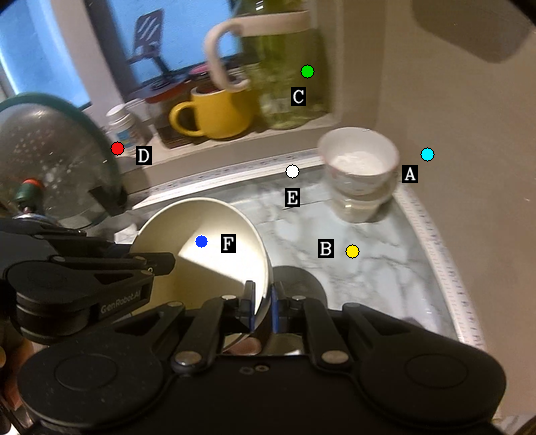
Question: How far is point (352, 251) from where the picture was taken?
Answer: approximately 36.0 cm

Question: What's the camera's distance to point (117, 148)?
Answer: approximately 41.7 cm

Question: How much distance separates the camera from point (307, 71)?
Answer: approximately 31.6 cm

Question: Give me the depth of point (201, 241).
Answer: approximately 19.8 cm

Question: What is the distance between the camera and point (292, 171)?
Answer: approximately 41.4 cm

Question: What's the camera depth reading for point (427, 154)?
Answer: approximately 26.5 cm

